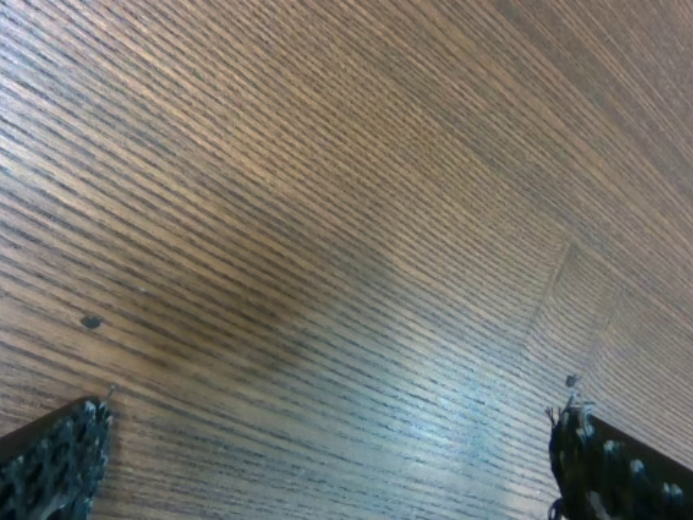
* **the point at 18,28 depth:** 0.089 m
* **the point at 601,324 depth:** 0.180 m
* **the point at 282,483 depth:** 0.122 m
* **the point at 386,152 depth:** 0.129 m
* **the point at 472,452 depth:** 0.154 m
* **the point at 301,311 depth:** 0.121 m
